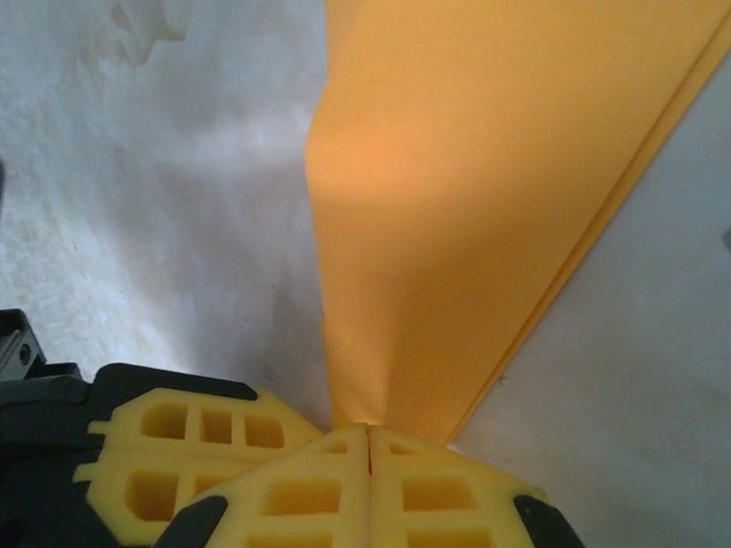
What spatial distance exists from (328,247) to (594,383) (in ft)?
0.20

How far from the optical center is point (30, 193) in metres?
0.28

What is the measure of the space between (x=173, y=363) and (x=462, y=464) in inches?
6.08

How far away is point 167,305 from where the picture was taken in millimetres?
180

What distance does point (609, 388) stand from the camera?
0.07 m

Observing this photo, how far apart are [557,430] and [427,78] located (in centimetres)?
6.5

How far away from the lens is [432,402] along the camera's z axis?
0.09m

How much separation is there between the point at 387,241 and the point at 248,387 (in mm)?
63

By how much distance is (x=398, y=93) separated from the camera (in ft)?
0.26

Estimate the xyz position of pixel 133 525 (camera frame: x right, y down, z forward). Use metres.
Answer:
(-0.043, 0.045, 0.081)

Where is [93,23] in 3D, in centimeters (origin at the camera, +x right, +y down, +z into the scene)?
(-9.6, -9.0, 15.6)

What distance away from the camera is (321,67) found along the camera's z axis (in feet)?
0.30

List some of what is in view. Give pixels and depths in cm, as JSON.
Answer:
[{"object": "paper", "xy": [480, 206], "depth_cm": 7.4}]

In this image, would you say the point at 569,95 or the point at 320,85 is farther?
the point at 320,85

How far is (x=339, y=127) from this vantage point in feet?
0.29

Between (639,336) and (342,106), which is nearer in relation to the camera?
(639,336)

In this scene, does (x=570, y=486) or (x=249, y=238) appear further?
(x=249, y=238)

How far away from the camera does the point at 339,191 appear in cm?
9.4
